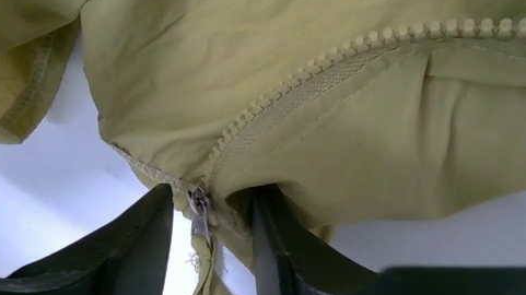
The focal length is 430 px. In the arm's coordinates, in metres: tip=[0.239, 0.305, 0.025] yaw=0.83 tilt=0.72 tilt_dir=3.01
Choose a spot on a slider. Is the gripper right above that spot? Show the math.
Slider: pixel (198, 201)
Where the gripper would land: (210, 195)
Offset right in the picture ~ -0.004 m
Offset up in the picture ~ -0.003 m
Picture right, in the arm's axes = (cos(yaw), sin(yaw)) = (cos(0.83), sin(0.83)) = (0.675, 0.738)
Picture up, in the arm's axes = (-sin(yaw), cos(yaw)) = (-0.738, 0.675)
Move = offset right * picture right + offset up * picture up = -0.004 * (0.675, 0.738) + (-0.003) * (-0.738, 0.675) = (0.000, -0.005) m
Target = tip + move = (0.239, 0.305) + (0.000, -0.005) = (0.239, 0.300) m
Length of the move = sqrt(0.000**2 + (-0.005)**2) = 0.005 m
Lined up (within 0.02 m)? 0.005 < 0.02, so yes
